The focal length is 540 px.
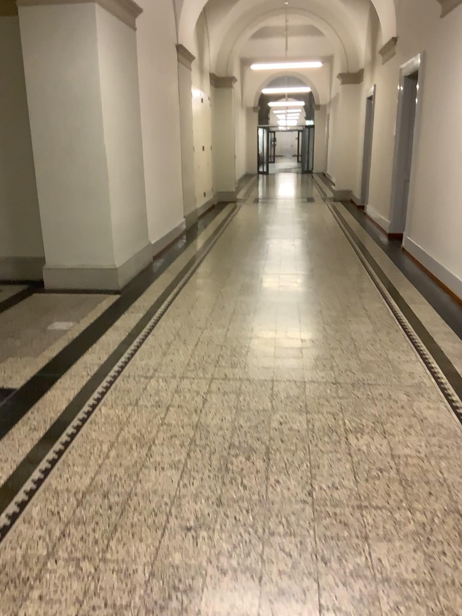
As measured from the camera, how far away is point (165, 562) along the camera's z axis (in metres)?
2.04

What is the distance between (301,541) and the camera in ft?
7.01

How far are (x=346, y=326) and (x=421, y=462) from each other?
6.37 ft

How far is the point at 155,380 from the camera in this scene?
3.55m

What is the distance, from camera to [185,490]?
245 cm

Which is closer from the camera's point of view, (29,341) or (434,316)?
(29,341)

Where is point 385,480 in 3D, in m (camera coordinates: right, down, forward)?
(0.70, 0.78, 2.50)

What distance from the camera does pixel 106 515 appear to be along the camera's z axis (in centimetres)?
229

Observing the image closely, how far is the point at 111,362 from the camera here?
3.84 metres

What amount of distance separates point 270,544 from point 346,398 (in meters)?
1.32

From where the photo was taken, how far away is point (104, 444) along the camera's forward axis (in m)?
2.82

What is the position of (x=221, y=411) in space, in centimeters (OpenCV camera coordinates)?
(-5, 59, 315)

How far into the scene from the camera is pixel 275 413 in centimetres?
311

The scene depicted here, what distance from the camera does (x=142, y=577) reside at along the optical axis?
1.97 meters

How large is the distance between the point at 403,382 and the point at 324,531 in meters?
1.51

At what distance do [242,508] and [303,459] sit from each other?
468 millimetres

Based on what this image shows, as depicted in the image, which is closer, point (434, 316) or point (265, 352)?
point (265, 352)

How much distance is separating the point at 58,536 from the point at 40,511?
0.20m

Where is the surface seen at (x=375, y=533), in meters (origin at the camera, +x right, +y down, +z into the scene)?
(0.57, 0.89, 2.17)

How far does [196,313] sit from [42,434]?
2.17 metres
